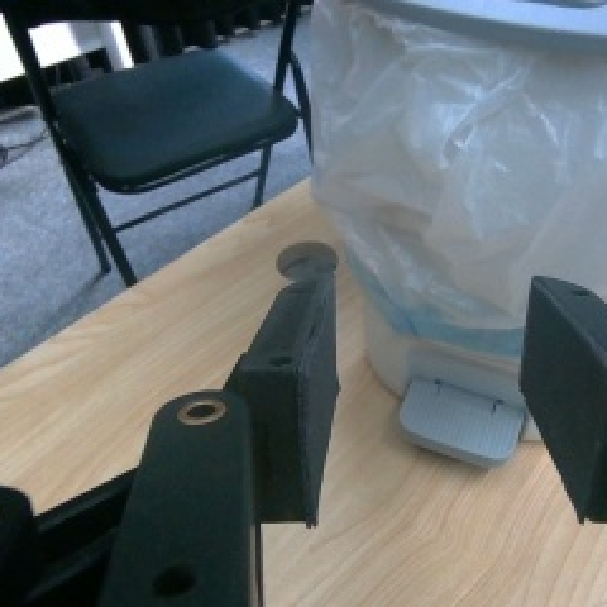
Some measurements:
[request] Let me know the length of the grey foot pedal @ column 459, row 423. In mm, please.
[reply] 67 millimetres
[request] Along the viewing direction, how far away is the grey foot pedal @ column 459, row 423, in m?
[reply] 0.310 metres
